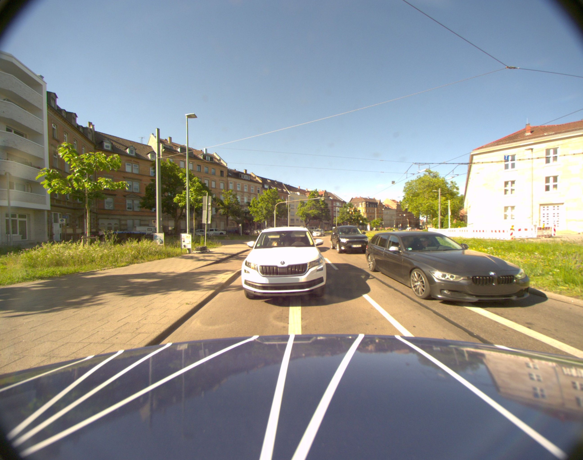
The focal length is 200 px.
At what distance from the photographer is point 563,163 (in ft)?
83.2

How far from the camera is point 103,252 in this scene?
30.4 feet

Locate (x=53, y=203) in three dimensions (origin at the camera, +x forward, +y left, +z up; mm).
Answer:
(24601, 28762, 3496)

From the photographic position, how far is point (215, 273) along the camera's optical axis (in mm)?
7767

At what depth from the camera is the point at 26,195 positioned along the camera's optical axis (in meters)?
21.0

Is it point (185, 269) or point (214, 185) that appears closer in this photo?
point (185, 269)

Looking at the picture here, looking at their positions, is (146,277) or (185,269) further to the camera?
(185,269)

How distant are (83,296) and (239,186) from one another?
207 ft

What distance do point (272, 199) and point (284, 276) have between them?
141ft

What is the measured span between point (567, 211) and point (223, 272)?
133 ft

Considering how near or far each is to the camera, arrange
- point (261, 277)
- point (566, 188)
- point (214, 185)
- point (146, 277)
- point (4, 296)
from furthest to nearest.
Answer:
point (214, 185) → point (566, 188) → point (146, 277) → point (4, 296) → point (261, 277)

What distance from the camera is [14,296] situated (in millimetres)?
4824

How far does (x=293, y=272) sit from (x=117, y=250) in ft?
32.7

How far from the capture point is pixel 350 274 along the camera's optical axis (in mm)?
7357

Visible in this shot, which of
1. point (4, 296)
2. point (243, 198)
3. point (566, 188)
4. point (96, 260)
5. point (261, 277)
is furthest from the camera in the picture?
point (243, 198)

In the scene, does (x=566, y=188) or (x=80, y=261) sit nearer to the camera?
(x=80, y=261)

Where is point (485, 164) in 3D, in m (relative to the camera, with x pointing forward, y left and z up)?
(29.86, -28.11, 9.91)

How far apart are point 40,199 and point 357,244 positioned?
33.5 metres

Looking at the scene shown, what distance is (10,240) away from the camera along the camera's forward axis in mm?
20642

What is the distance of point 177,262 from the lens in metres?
10.0

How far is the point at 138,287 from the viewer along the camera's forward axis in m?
5.80

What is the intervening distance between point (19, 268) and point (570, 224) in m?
47.6

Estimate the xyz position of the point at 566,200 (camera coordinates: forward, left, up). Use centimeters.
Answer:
(2526, -3385, 388)
